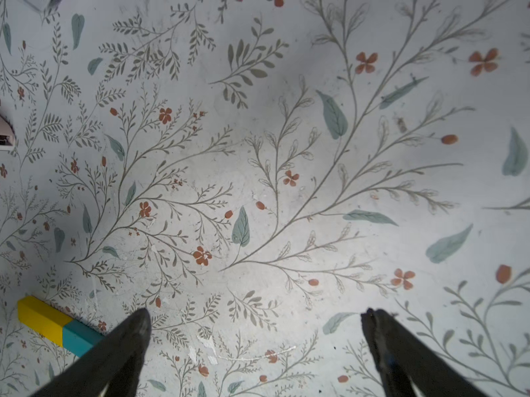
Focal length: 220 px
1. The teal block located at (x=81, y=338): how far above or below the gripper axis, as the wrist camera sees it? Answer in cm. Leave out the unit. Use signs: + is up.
-17.2
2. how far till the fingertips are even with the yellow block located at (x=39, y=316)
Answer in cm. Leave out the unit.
12.6
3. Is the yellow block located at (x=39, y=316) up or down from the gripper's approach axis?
down
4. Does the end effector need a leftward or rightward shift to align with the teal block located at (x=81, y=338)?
left
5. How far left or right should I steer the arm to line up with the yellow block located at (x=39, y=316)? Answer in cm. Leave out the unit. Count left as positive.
29.2
